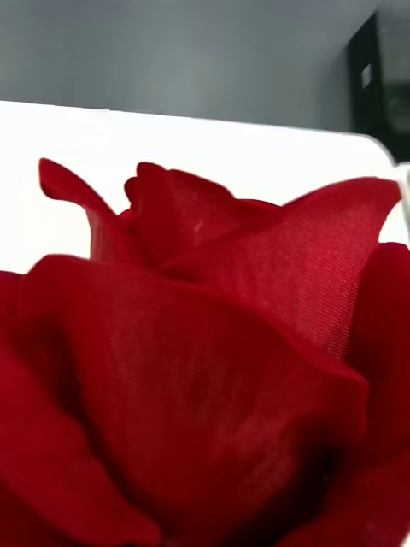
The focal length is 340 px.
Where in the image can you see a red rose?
(206, 367)

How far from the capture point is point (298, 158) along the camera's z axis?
392mm

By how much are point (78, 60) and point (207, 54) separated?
52.8 centimetres

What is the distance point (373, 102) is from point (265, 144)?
1.375m

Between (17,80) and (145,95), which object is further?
(145,95)

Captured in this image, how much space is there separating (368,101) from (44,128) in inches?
62.03

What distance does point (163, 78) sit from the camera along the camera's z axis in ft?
4.221

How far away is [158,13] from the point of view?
132.9 centimetres

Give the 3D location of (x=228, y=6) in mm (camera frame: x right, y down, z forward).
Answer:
(122, -1178, 1457)

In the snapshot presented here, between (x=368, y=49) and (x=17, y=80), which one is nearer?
(x=17, y=80)

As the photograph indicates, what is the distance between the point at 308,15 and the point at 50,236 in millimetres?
1920

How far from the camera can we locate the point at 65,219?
290 mm

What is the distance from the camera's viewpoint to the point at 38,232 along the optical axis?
11.04 inches

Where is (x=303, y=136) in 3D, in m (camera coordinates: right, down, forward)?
(0.125, -0.168, 0.405)

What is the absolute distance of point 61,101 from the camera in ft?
3.716

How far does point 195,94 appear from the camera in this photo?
52.02 inches

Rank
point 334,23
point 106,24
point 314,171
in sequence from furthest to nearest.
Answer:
point 334,23 → point 106,24 → point 314,171

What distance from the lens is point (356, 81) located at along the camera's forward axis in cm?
152.8
